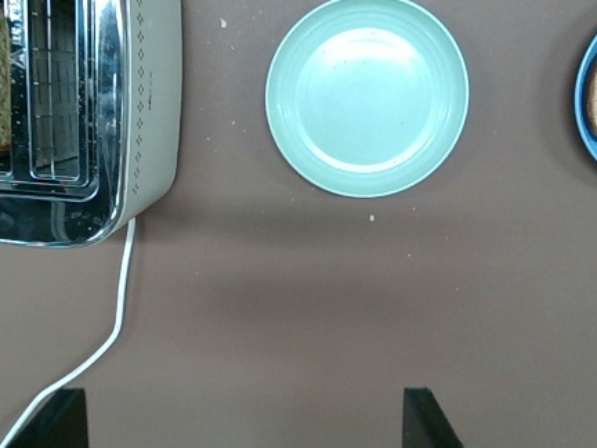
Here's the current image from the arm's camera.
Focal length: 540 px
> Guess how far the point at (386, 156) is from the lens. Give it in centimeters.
55.1 cm
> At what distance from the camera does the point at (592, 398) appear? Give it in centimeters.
62.2 cm
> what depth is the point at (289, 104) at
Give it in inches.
21.1 in
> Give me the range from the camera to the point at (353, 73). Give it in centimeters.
53.2 cm
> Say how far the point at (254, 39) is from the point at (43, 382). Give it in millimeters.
471 mm
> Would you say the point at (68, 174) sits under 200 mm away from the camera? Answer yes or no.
No
